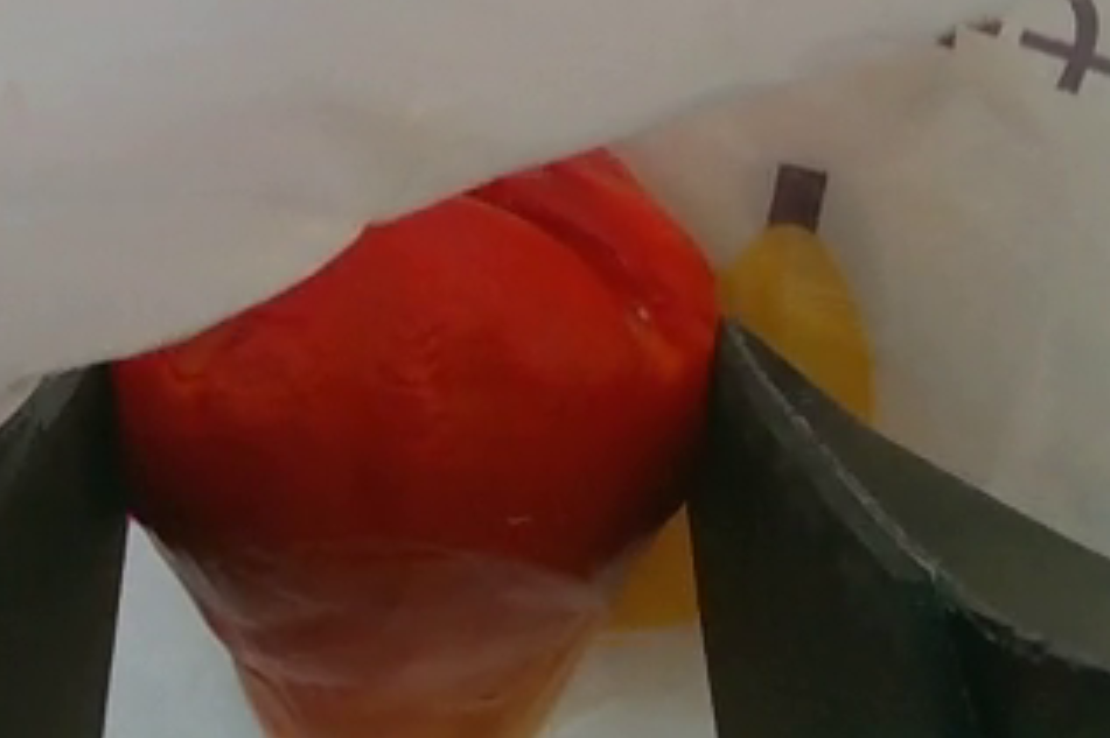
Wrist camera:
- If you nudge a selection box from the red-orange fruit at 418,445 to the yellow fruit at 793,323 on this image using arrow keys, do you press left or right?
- right
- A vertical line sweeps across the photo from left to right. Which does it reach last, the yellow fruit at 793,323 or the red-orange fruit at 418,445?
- the yellow fruit
